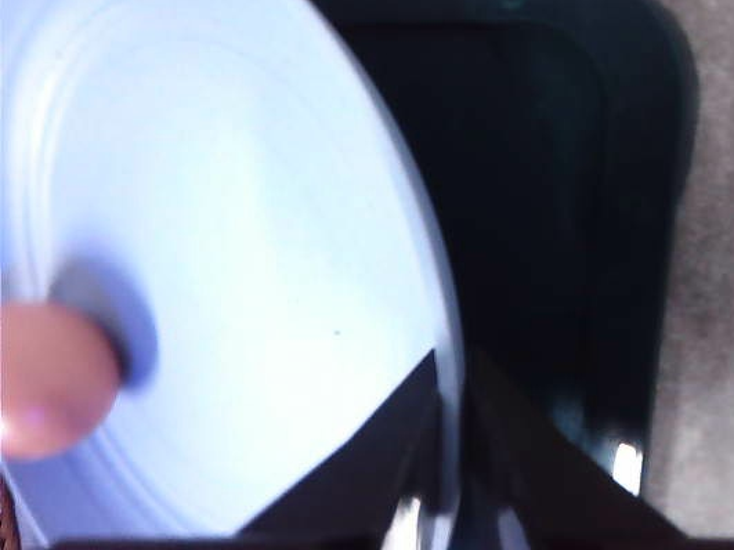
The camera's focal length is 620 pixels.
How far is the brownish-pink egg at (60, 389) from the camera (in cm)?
18.3
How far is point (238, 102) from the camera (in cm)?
14.3
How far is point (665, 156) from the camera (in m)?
0.101
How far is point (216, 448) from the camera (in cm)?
17.8
